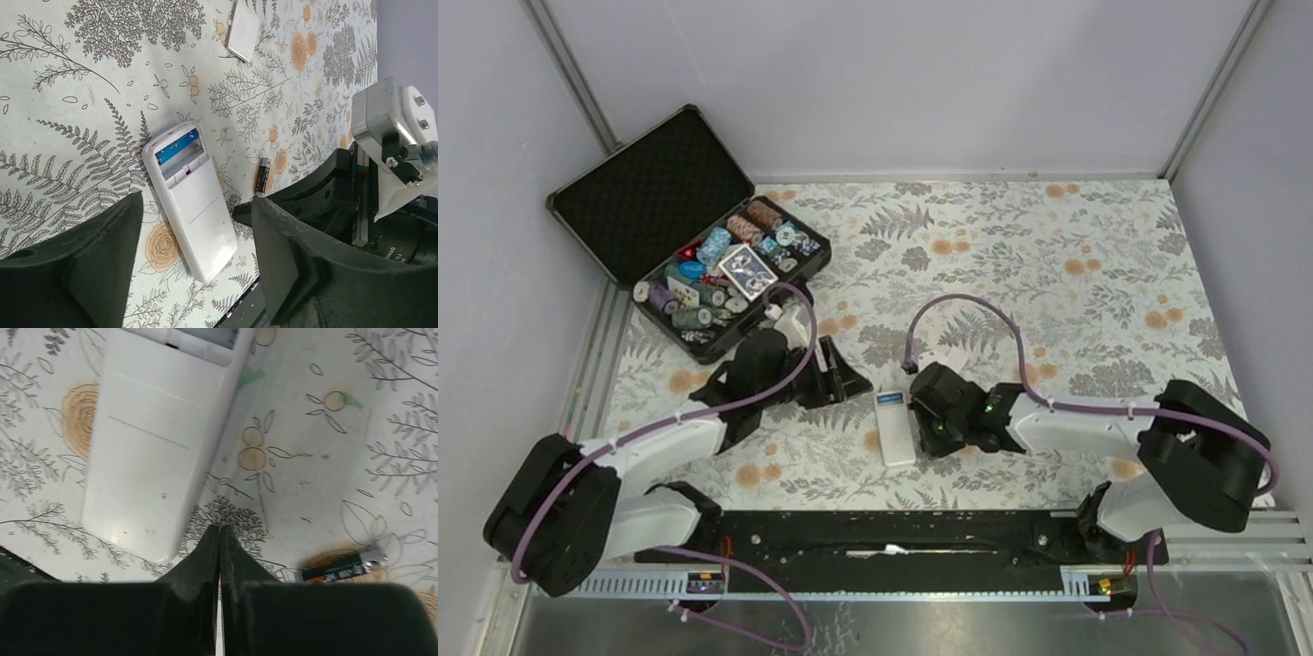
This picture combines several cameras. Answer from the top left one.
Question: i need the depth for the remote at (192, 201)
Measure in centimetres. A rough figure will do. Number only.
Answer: 23

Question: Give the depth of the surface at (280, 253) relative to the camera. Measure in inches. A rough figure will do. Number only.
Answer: 4

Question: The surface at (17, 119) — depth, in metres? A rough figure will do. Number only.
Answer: 0.15

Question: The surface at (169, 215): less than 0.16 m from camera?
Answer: No

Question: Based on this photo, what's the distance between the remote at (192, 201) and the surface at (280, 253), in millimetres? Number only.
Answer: 133

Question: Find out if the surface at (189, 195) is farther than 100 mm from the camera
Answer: Yes

